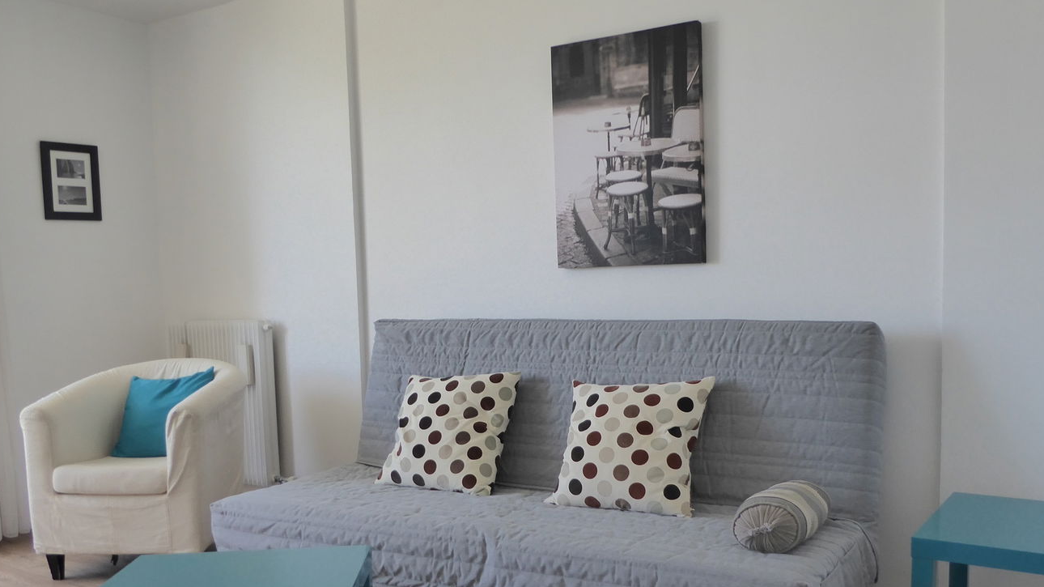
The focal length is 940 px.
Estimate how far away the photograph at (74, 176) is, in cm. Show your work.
Endpoints: (72, 143), (72, 220)
Actual size ≈ 37.2 cm
Apparent size = 220 − 143 = 77 px
Distance = focal length × actual size ÷ apparent size = 940 × 37.2 ÷ 77 = 454.1 cm
